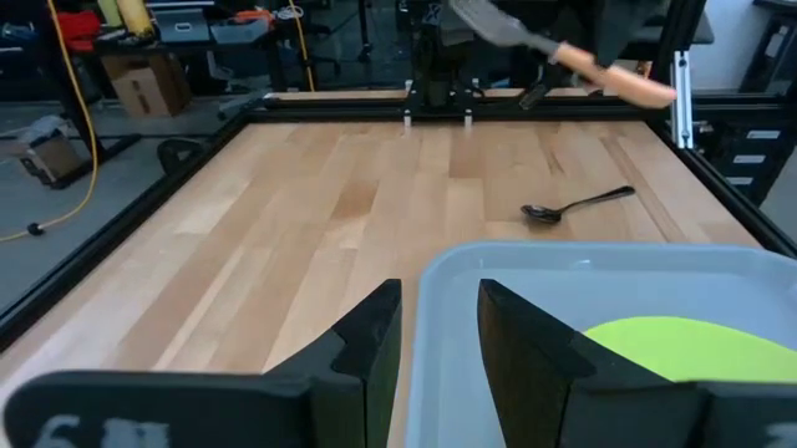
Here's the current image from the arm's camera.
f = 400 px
Input: how far left or right do the fingers have to go to be in line with the dark spoon at x=541, y=213
A rough figure will do. Reply in plain English.
Output: 15 centimetres right to line up with the dark spoon at x=541, y=213.
Input: Question for the scene: gripper goes 80 centimetres ahead in its facing direction — is the dark spoon at x=541, y=213 still beyond it? Yes or no?
Output: No
